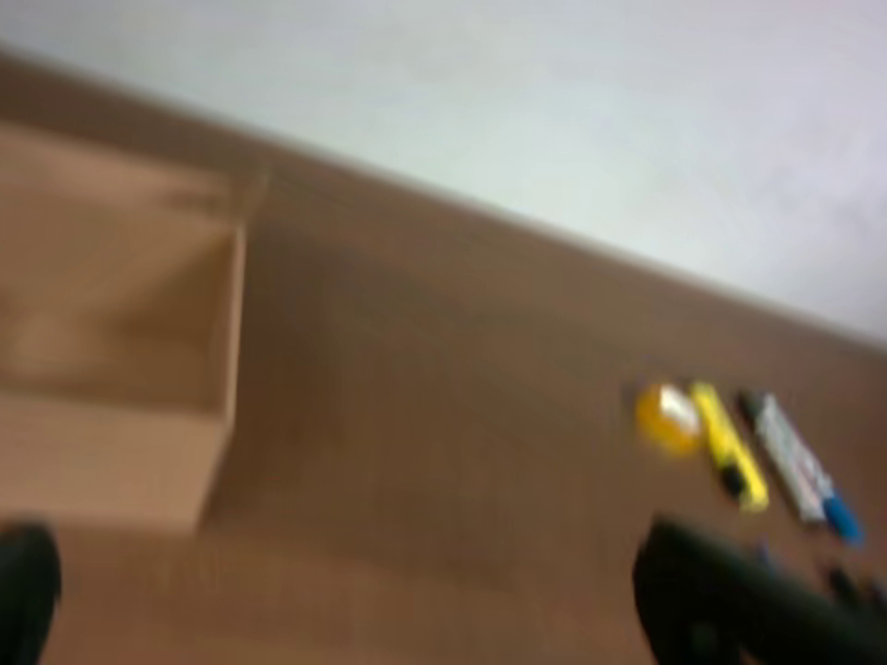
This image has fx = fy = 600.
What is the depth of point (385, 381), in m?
0.434
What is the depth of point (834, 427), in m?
0.606
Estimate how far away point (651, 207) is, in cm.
65.9
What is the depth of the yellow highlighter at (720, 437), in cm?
51.1
